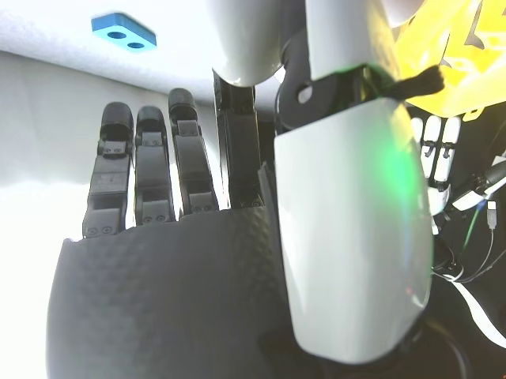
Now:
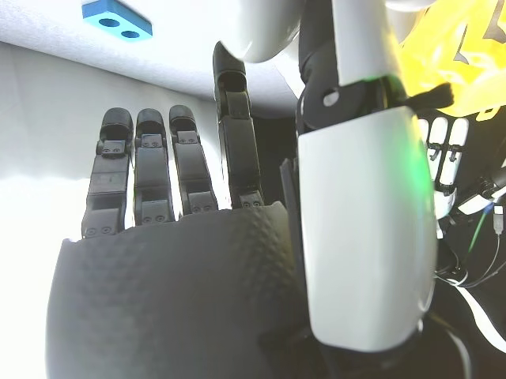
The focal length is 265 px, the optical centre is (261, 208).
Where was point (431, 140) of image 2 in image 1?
[425, 138]
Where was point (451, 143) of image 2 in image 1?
[444, 140]
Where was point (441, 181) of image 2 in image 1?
[435, 178]
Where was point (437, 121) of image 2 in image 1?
[431, 120]
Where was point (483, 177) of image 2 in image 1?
[475, 174]
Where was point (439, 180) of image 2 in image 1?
[434, 176]
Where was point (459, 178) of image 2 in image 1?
[453, 174]
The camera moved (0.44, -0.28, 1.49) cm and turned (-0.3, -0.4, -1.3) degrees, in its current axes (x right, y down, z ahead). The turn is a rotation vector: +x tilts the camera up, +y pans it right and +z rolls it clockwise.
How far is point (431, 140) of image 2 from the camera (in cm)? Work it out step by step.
In image 1: (425, 138)
Lens distortion: small
Corrected for the turn = (425, 138) rotated by (0.3, 0.4, 1.3) degrees = (429, 140)
Shift in x = 429 − 431 = -2 px, too small to triangulate
Estimated depth ≈ 49.2 cm
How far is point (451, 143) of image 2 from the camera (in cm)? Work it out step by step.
In image 1: (444, 140)
Lens distortion: small
Corrected for the turn = (444, 140) rotated by (0.3, 0.4, 1.3) degrees = (449, 142)
Shift in x = 449 − 451 = -2 px, too small to triangulate
Estimated depth ≈ 47.6 cm
